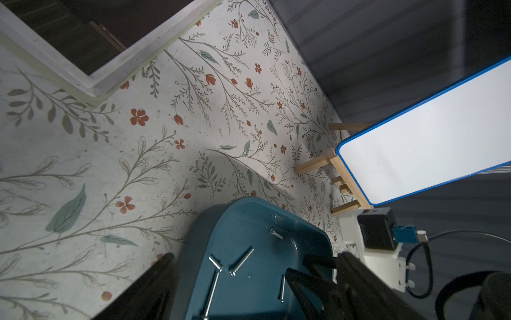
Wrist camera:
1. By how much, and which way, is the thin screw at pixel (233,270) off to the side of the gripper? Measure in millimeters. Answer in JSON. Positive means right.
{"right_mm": -27}
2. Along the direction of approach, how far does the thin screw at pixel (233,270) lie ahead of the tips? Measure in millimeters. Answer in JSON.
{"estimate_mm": 80}
